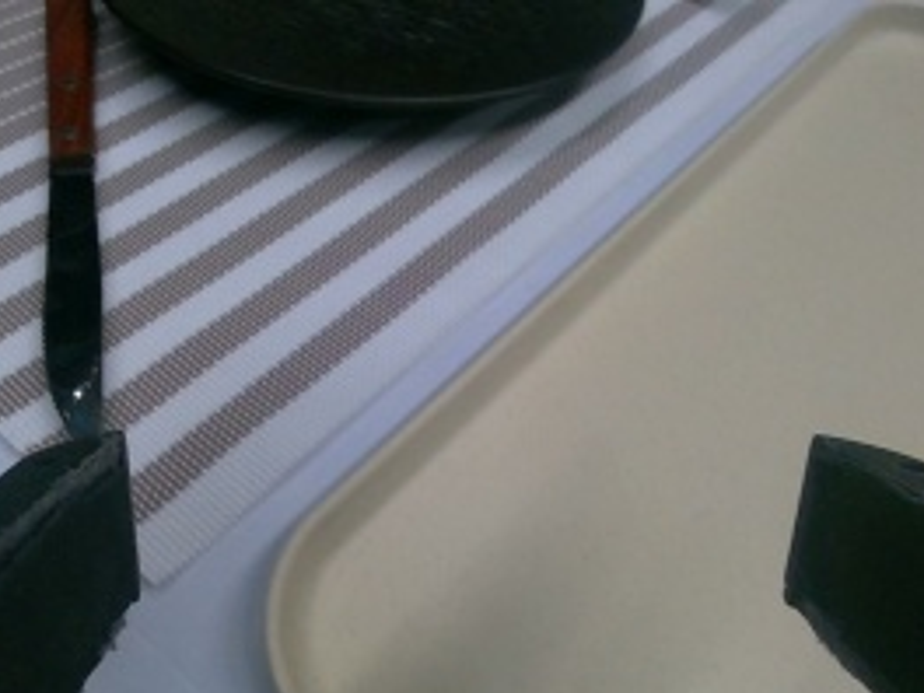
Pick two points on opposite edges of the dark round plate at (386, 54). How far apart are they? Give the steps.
Physical size ~ 14.8 cm
Opposite edges: (162, 54), (607, 54)
Size in pixels = 607 - 162 = 445 px
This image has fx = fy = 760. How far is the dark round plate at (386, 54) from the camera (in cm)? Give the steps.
Distance from the camera = focal length * physical size / size in pixels = 760 * 14.8 / 445 = 25.3 cm
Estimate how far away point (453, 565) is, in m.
0.168
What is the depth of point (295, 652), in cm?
15.1
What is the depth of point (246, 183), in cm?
23.9
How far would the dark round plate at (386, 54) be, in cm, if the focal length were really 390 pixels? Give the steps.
Distance from the camera = focal length * physical size / size in pixels = 390 * 14.8 / 445 = 13.0 cm
